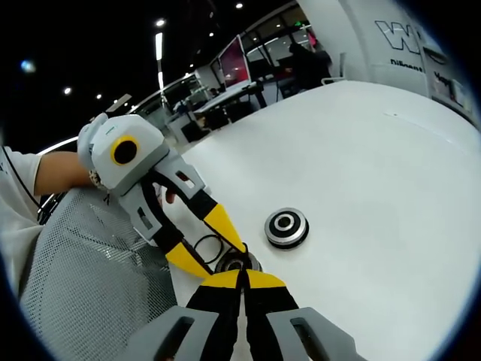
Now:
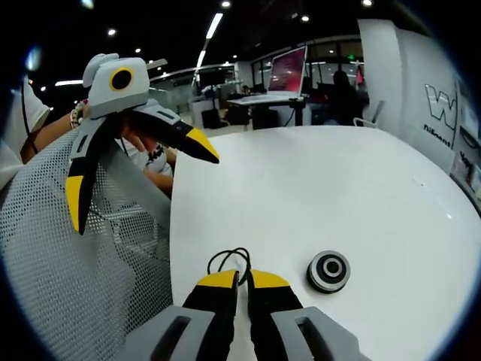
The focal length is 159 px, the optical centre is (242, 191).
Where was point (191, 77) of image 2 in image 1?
[159, 101]
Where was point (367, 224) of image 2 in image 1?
[330, 173]
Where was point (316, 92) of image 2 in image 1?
[279, 69]
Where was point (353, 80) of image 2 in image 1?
[307, 45]
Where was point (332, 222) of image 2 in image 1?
[292, 183]
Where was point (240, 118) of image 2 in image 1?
[219, 120]
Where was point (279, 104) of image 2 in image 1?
[239, 95]
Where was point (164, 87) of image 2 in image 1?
hidden
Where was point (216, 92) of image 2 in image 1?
[187, 105]
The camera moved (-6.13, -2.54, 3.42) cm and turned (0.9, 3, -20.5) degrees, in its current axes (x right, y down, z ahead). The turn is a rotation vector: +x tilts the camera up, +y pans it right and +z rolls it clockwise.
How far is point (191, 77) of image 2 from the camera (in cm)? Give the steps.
Match in image 1: (159, 101)
Lens distortion: too large to triangulate
Depth by eye ≈ 369.8 cm
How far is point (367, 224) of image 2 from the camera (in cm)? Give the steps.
Match in image 1: (330, 173)
Lens distortion: too large to triangulate
Depth by eye ≈ 17.1 cm
